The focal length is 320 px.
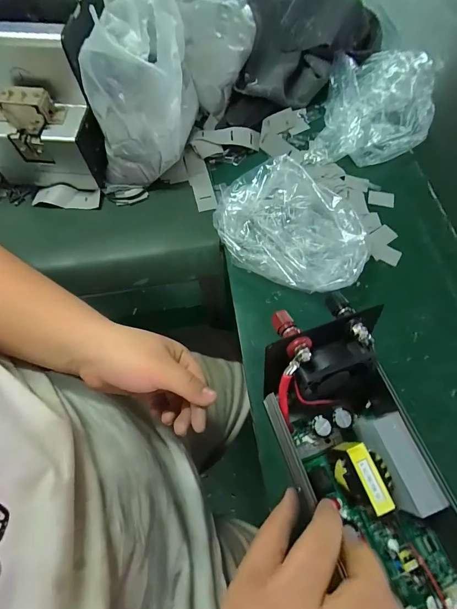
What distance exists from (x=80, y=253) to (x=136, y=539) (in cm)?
30.8

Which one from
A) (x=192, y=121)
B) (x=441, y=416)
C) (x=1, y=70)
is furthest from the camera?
(x=192, y=121)

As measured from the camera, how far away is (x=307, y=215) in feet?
1.17

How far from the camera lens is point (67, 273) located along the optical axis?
1.258 feet

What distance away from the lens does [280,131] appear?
0.45m

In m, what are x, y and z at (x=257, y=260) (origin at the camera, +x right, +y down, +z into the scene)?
(0.034, -0.050, 0.364)

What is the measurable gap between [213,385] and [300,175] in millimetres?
328

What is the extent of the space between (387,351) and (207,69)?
1.405 feet

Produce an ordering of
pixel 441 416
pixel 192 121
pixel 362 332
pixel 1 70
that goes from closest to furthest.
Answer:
pixel 362 332 → pixel 441 416 → pixel 1 70 → pixel 192 121

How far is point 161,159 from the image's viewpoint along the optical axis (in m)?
0.38

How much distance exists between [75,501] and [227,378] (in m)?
0.31

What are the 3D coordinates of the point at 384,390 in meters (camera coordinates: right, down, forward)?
(0.143, 0.079, 0.289)

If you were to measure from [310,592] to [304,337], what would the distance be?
0.15 metres

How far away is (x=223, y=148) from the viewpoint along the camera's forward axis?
0.43 metres

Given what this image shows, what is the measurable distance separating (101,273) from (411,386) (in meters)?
0.36

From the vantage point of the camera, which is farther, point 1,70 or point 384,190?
point 384,190

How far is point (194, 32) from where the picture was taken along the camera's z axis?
40.9 centimetres

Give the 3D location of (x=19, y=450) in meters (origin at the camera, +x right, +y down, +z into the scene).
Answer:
(-0.140, 0.097, 0.211)

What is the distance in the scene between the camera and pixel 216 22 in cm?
41.2

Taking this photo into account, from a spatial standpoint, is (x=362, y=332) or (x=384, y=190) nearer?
(x=362, y=332)

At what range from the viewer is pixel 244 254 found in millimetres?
367

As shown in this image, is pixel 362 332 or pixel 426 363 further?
pixel 426 363

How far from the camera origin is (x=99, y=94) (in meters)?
0.34
